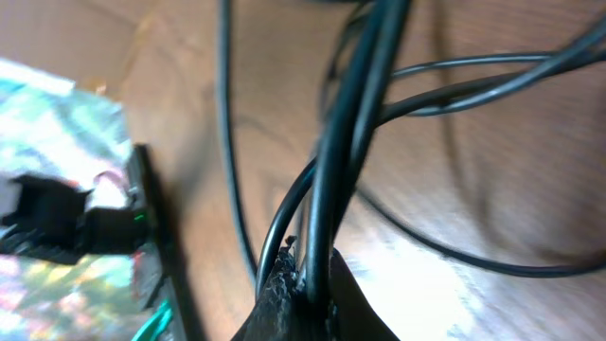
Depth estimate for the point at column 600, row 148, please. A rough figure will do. 124 mm
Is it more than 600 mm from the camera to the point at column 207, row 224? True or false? false
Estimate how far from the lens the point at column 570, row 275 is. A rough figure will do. 123 mm
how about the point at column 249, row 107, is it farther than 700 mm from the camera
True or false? false
